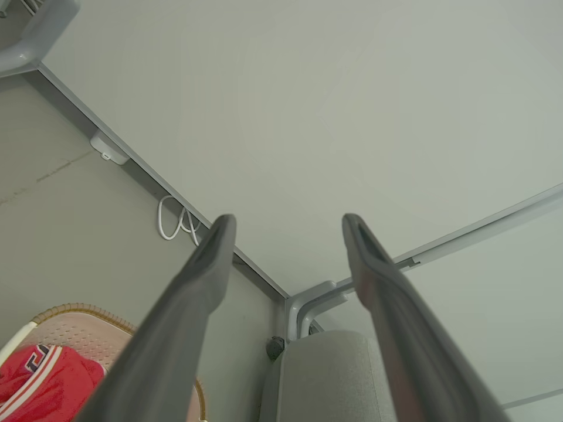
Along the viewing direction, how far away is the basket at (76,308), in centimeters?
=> 38.4
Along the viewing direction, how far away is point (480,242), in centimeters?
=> 79.4
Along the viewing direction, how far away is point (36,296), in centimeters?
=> 48.5
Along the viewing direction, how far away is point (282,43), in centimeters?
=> 55.0
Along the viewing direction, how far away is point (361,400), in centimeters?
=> 55.5
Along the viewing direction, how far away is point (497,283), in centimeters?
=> 87.6
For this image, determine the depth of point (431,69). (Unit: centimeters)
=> 55.5
